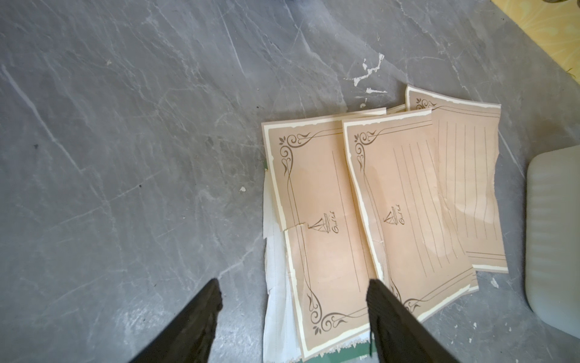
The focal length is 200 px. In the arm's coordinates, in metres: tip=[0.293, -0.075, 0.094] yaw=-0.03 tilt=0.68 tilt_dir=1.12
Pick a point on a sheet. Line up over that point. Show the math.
Sheet: at (421, 260)
Spot straight below the gripper: (260, 252)
Error right in the picture ~ 0.156 m
Error up in the picture ~ -0.014 m
Picture right, in the arm's axes = (cos(yaw), sin(yaw)) = (cos(-0.03), sin(-0.03)) = (1.000, -0.030)
Picture up, in the arm's axes = (-sin(yaw), cos(yaw)) = (0.030, 1.000)
Move = error right * picture right + error up * picture up = 0.156 * (1.000, -0.030) + (-0.014) * (0.030, 1.000) = (0.156, -0.019) m
New position = tip + move = (0.293, -0.075) + (0.156, -0.019) = (0.449, -0.094) m
Distance to move = sqrt(0.156**2 + (-0.019)**2) = 0.157 m
Already lined up (within 0.02 m)? 0.157 >= 0.02, so no
